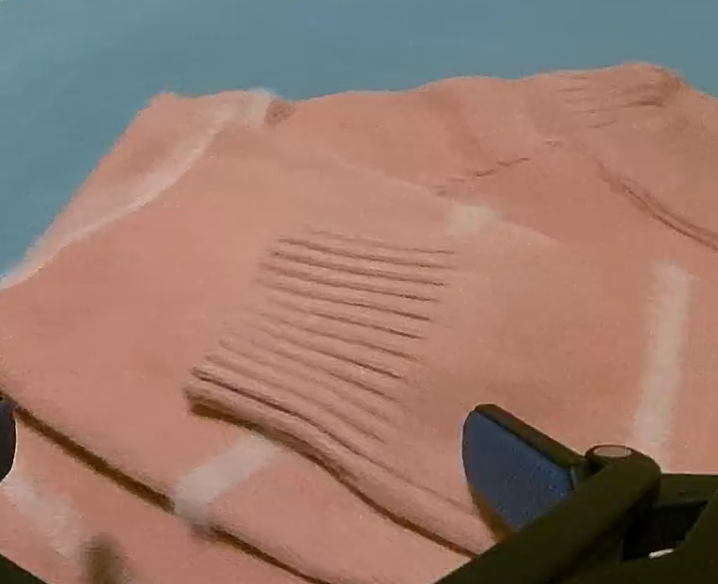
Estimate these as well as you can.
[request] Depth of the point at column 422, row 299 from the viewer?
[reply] About 21.1cm.
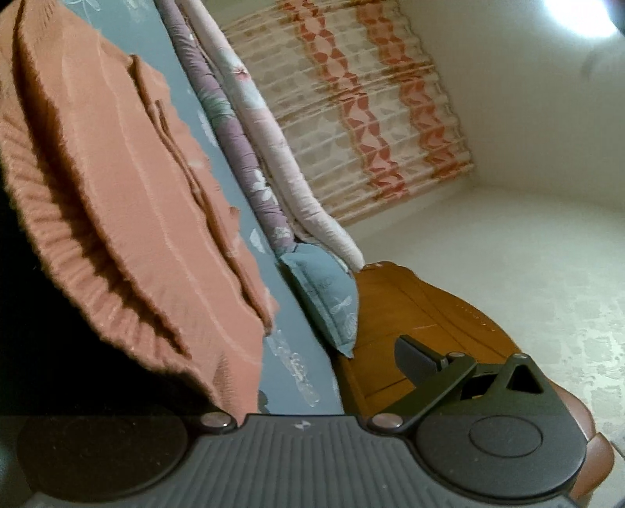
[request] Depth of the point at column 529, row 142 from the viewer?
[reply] About 172.5cm.
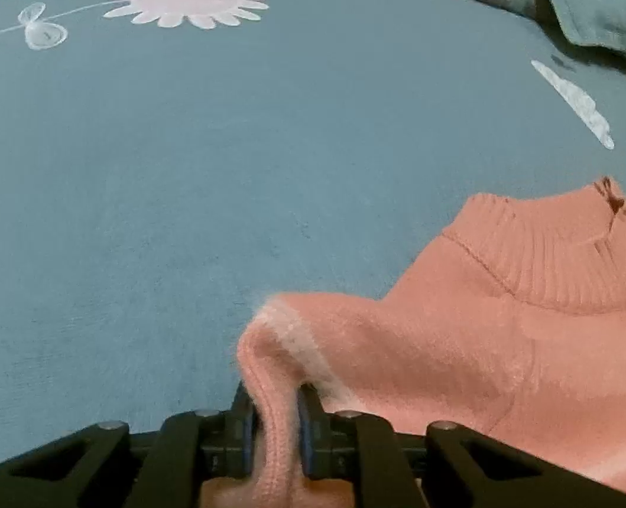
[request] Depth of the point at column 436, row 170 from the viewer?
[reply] About 24.9cm.
